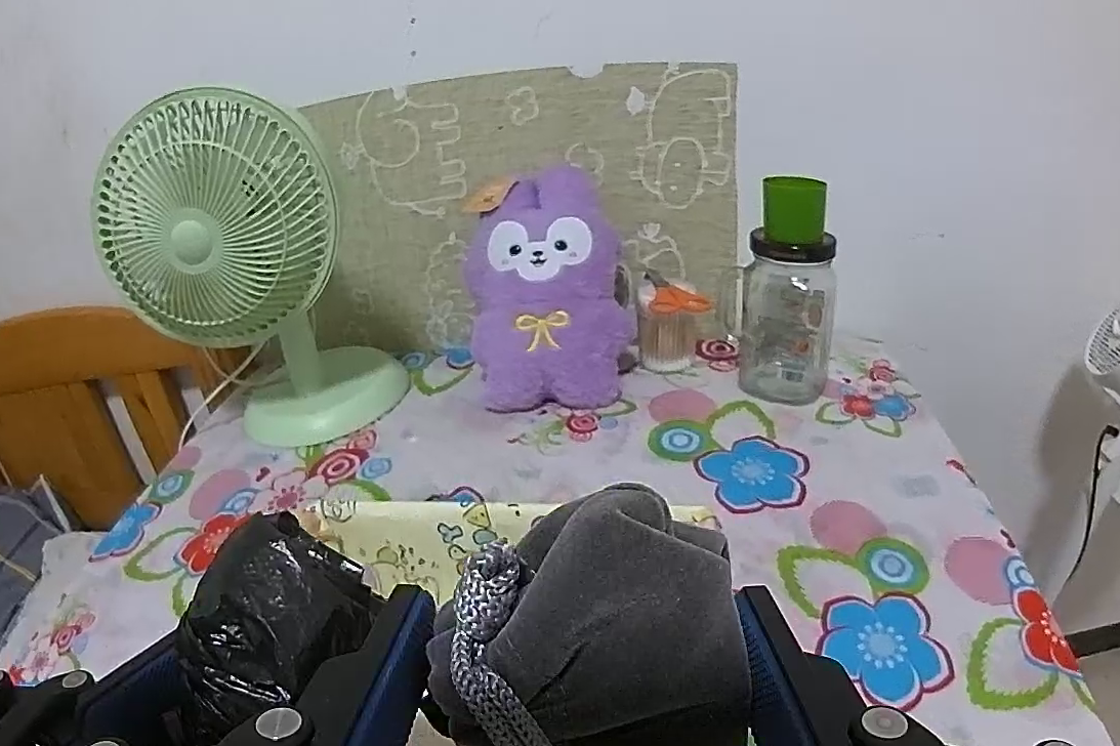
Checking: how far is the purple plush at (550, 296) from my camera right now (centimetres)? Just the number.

52.0

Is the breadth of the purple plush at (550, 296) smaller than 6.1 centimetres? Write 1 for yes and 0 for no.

0

